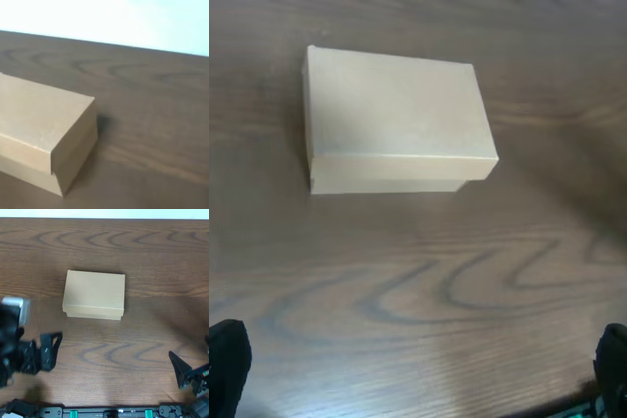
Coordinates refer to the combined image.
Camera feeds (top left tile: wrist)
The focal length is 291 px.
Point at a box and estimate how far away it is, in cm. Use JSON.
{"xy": [22, 130], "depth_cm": 40.2}
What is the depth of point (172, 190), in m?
0.447
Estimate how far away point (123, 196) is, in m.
0.451
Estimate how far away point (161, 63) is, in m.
0.651
